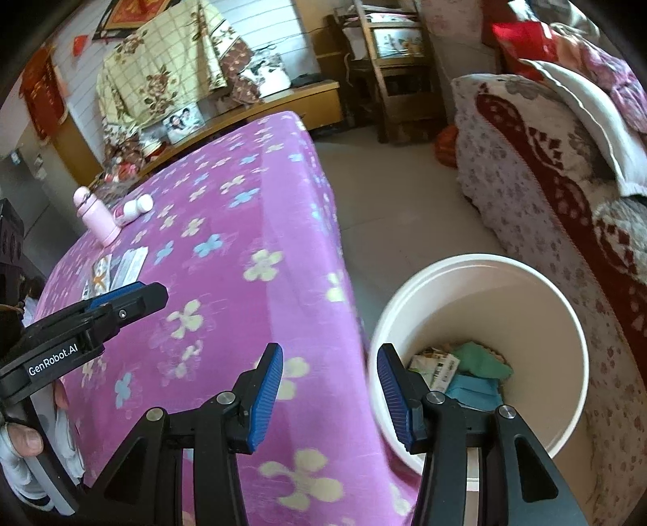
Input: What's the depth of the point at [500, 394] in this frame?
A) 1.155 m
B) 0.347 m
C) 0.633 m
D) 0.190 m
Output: B)
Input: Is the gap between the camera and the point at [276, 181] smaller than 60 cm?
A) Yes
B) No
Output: A)
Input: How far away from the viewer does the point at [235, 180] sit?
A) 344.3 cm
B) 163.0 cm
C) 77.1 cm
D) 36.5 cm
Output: D)
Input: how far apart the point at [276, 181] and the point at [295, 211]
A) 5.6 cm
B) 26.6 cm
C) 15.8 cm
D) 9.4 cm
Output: D)
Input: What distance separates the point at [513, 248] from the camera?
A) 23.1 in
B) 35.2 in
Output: A)
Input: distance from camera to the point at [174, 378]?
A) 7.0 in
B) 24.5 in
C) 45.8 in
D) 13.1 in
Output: A)
